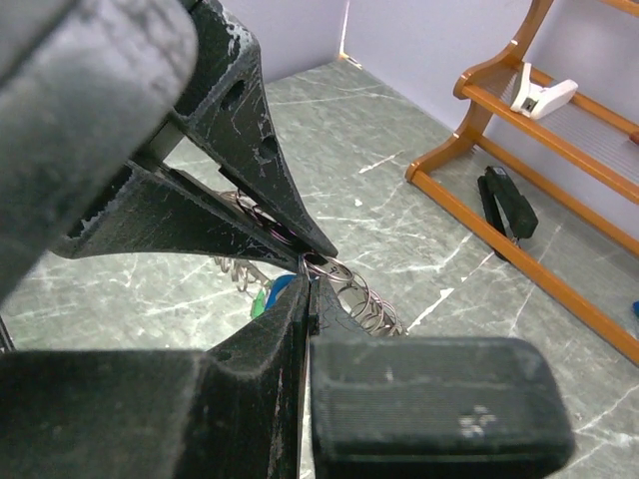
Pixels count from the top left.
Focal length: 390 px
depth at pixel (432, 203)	23.5 in
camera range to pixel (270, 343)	3.3 in
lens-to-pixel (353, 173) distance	24.2 in
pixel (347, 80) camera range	30.8 in
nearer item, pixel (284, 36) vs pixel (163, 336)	pixel (163, 336)
